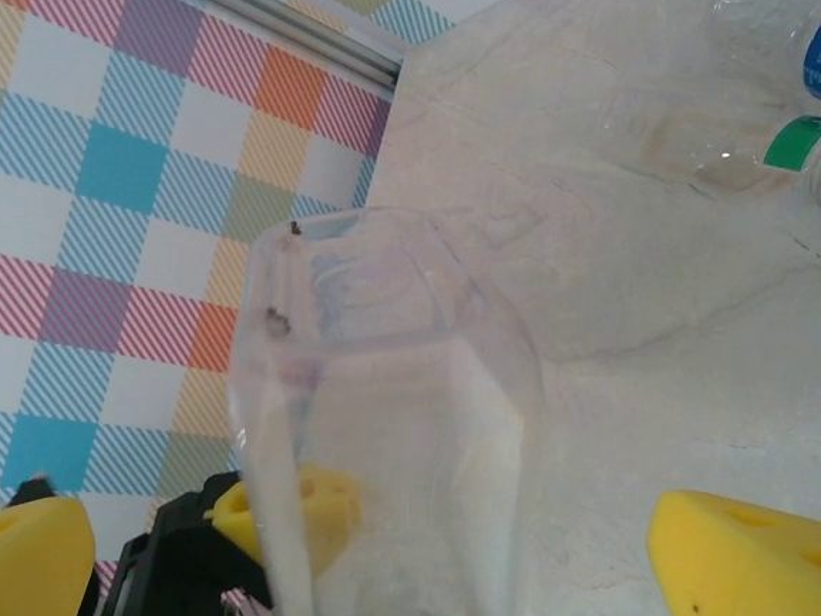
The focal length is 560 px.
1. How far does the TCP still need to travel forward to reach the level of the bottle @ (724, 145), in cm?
29.0 centimeters
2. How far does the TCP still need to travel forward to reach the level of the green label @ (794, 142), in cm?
21.2 centimeters
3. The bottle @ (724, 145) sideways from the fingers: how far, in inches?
right by 8.9 inches
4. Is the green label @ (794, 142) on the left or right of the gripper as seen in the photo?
right
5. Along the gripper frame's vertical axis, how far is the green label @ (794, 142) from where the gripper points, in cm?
up by 2.7 centimeters
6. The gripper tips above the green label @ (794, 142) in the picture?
no
